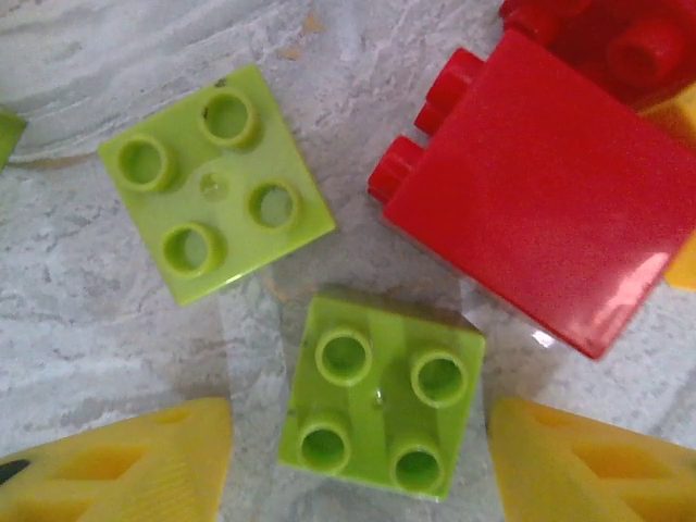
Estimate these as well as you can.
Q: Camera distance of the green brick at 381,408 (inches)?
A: 2.9 in
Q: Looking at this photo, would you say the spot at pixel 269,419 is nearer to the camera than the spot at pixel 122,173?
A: nope
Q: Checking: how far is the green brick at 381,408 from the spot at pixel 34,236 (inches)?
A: 3.3 in
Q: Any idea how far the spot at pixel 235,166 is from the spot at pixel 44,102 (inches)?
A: 2.1 in
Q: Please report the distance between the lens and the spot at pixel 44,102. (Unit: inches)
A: 3.6 in
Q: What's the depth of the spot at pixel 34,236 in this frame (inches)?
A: 3.7 in
